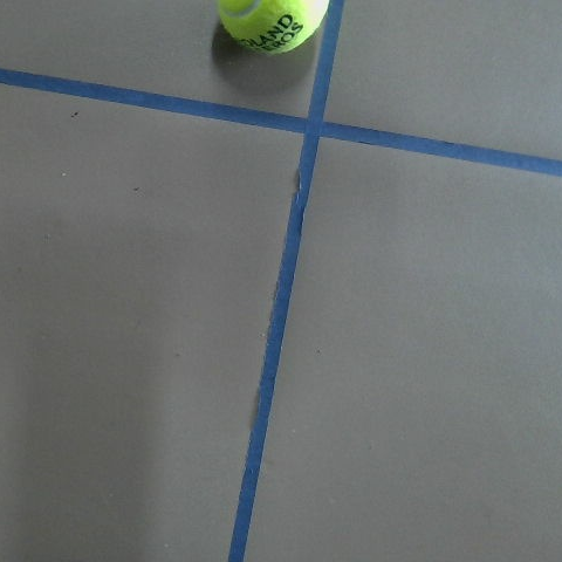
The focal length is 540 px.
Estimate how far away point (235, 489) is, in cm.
36.6
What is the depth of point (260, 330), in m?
0.363
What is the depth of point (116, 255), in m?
0.365
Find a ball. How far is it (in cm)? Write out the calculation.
Position in the image: (267, 26)
Endpoints: (224, 26), (319, 26)
Apparent size = 319 - 224 = 95 px
True size ≈ 5.6 cm
Depth = focal length · true size / apparent size = 540 · 5.6 / 95 = 31.8 cm
